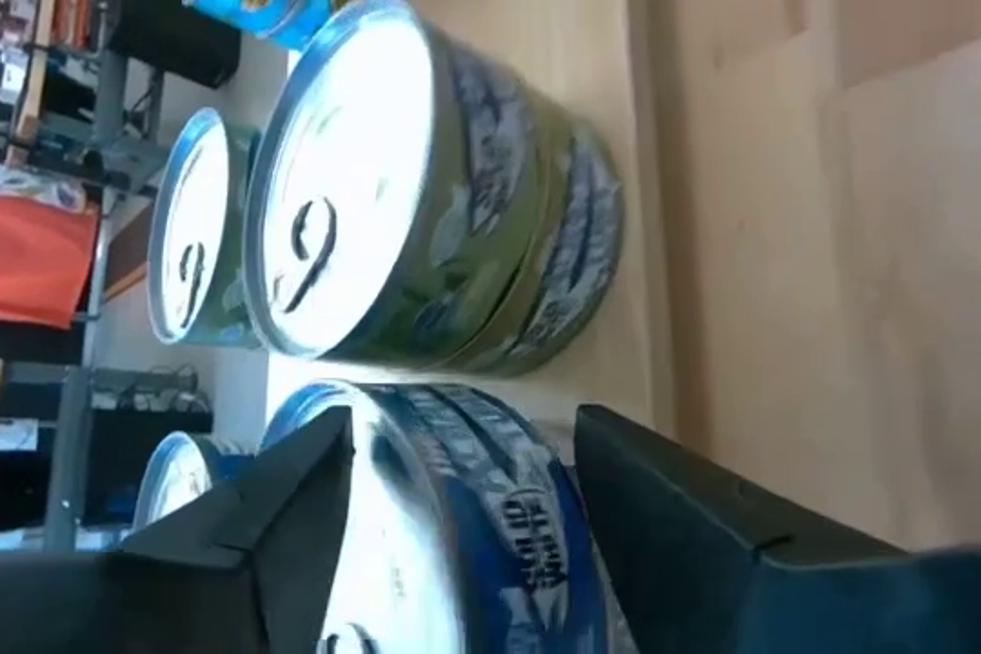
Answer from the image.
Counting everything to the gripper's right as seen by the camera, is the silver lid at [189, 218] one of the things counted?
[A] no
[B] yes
[A]
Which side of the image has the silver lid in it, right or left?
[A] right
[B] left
[B]
